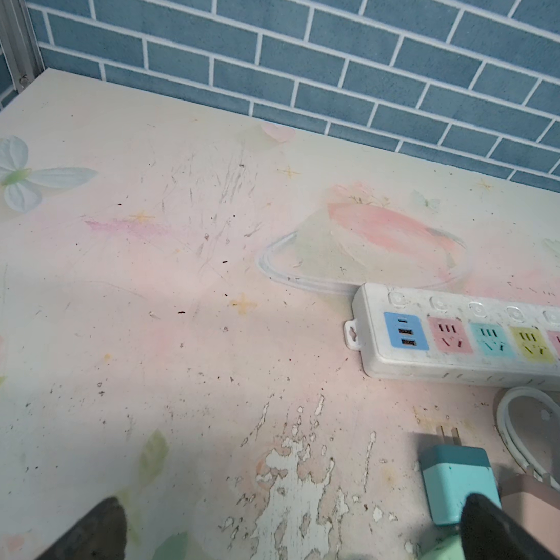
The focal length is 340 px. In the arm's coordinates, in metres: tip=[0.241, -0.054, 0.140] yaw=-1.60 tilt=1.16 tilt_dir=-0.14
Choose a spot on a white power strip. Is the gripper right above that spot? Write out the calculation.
White power strip: at (503, 343)
Where the gripper would land: (233, 554)
Error right in the image ≈ 0.221 m
Error up in the image ≈ 0.147 m
Image right, in the arm's axes = (cos(yaw), sin(yaw)) = (cos(-1.60), sin(-1.60)) = (-0.029, -1.000)
Image up, in the arm's axes = (-sin(yaw), cos(yaw)) = (1.000, -0.029)
Move = error right × image right + error up × image up = 0.221 × (-0.029, -1.000) + 0.147 × (1.000, -0.029) = (0.141, -0.225) m
Target = tip + move = (0.241, -0.054) + (0.141, -0.225) = (0.382, -0.279) m
Length of the move = √(0.141² + (-0.225)²) = 0.266 m
Lined up (within 0.02 m)? 0.266 ≥ 0.02, so no
